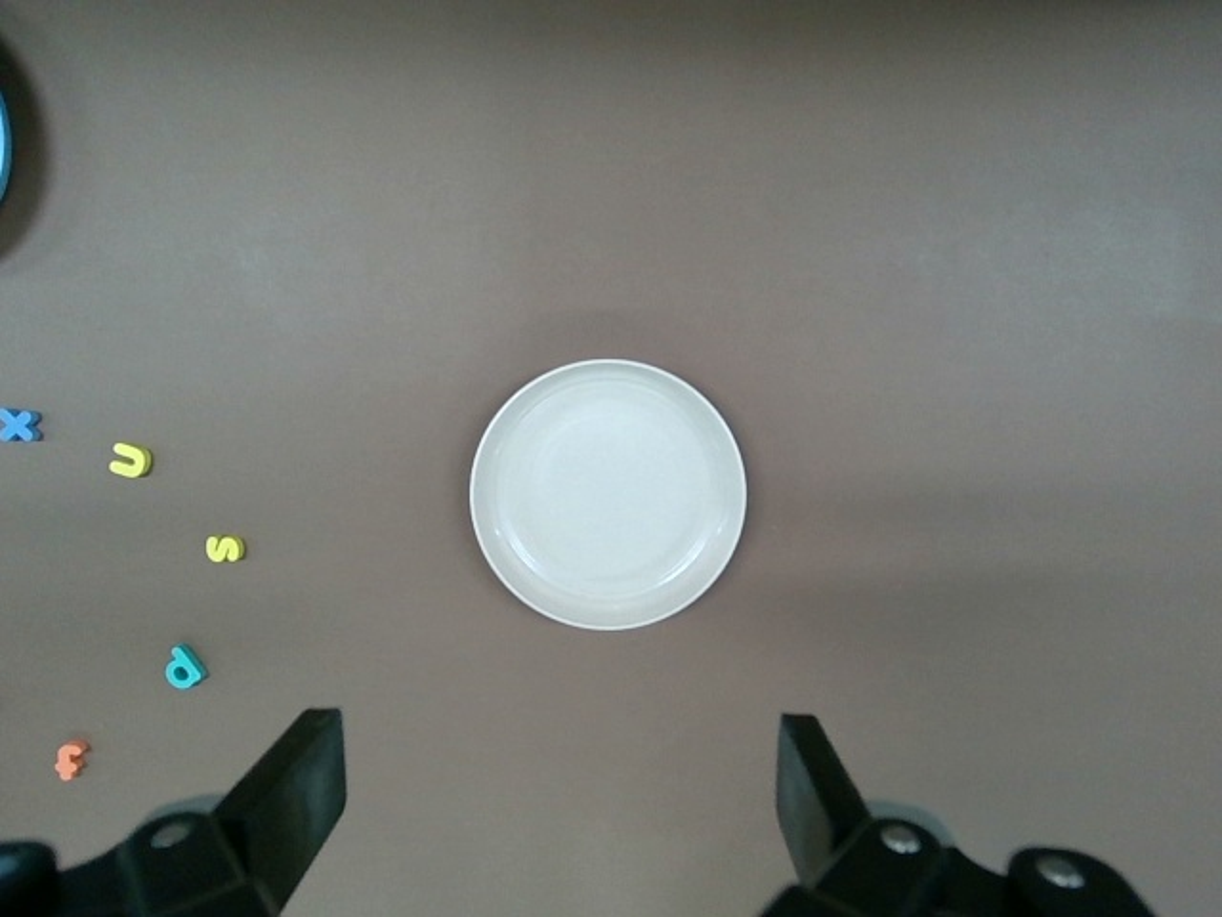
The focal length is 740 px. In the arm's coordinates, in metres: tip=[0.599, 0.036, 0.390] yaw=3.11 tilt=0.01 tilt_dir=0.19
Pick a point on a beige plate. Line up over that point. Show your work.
Beige plate: pixel (606, 497)
Where the gripper would land: (602, 480)
Error right in the image ≈ 0.002 m
Error up in the image ≈ -0.013 m
Image right, in the arm's axes = (cos(yaw), sin(yaw)) = (cos(3.11), sin(3.11)) = (-1.000, 0.032)
Image up, in the arm's axes = (-sin(yaw), cos(yaw)) = (-0.032, -1.000)
Move = error right · image right + error up · image up = 0.002 · (-1.000, 0.032) + (-0.013) · (-0.032, -1.000) = (-0.002, 0.013) m
New position = tip + move = (0.599, 0.036) + (-0.002, 0.013) = (0.597, 0.049) m
Length of the move = √((-0.002)² + 0.013²) = 0.013 m
Lined up before the move (within 0.02 m)? 0.013 < 0.02, so yes
